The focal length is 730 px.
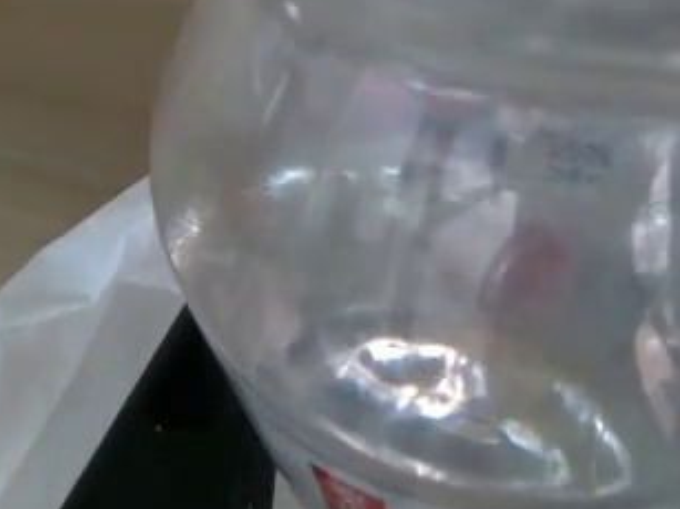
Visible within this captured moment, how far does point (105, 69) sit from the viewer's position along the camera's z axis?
416mm

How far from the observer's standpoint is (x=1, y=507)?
21.2cm

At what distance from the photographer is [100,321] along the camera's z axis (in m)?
0.23

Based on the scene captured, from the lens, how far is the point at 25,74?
1.401 ft

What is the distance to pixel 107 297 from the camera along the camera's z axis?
21.6cm

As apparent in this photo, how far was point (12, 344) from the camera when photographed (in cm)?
20.4

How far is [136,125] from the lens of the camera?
384 mm

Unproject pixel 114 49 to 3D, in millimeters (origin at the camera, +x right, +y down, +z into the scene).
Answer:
(-130, -119, 425)

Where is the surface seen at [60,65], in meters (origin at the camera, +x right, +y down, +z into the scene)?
(-0.161, -0.110, 0.426)

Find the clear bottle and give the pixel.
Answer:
(554, 226)

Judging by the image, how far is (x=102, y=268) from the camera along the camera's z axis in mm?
211
